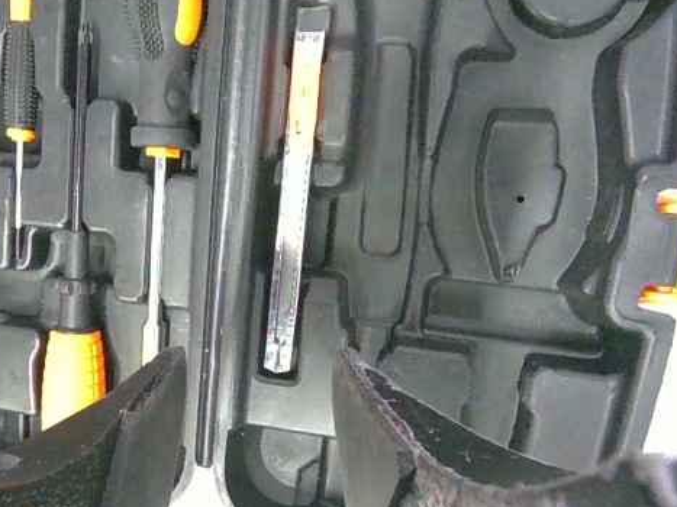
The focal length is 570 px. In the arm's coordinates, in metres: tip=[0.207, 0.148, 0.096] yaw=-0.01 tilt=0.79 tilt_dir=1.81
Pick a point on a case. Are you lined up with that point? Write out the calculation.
Case: at (516, 212)
Where the gripper would land if it went straight down: (302, 319)
Gap right in the image ~ 0.074 m
Gap up in the image ~ 0.040 m
Image right, in the arm's axes = (cos(yaw), sin(yaw)) = (cos(-0.01), sin(-0.01)) = (1.000, -0.010)
Image up, in the arm's axes = (-sin(yaw), cos(yaw)) = (0.010, 1.000)
Move = gap right * image right + gap up * image up = 0.074 * (1.000, -0.010) + 0.040 * (0.010, 1.000) = (0.074, 0.039) m
New position = tip + move = (0.207, 0.148) + (0.074, 0.039) = (0.281, 0.187) m
Distance to move = sqrt(0.074**2 + 0.039**2) = 0.084 m
Lined up (within 0.02 m)? 0.084 >= 0.02, so no
